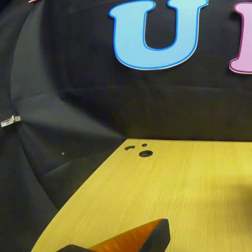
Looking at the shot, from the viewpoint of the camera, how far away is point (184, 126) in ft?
2.171

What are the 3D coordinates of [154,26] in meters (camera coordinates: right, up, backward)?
(0.050, 0.377, -0.520)

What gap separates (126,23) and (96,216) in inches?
26.03

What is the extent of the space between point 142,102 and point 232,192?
47.0cm

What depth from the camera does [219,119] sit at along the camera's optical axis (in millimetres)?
588

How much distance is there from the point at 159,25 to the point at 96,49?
24.6 centimetres

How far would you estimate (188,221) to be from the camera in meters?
0.321

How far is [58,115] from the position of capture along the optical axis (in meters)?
0.742

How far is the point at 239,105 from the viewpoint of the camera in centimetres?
52.8

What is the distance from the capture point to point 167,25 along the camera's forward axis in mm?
503

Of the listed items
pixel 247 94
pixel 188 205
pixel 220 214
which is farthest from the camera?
pixel 247 94

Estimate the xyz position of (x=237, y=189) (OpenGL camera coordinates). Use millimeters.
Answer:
(283, -194, -374)

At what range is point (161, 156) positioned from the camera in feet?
2.097

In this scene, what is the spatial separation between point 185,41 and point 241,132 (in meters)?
0.440

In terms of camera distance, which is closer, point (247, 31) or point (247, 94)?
point (247, 31)

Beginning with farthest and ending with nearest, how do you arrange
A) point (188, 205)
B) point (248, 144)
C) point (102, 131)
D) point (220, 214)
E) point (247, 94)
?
point (102, 131) > point (248, 144) > point (247, 94) > point (188, 205) > point (220, 214)

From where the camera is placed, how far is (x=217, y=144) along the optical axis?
643 millimetres

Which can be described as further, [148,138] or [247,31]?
[148,138]

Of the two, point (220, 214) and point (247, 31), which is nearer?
point (220, 214)

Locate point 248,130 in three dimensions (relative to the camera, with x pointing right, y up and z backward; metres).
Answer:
(0.456, -0.013, -0.554)

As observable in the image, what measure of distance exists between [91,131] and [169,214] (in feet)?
1.763

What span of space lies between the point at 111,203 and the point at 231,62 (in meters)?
0.602

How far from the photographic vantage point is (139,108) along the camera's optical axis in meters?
0.691
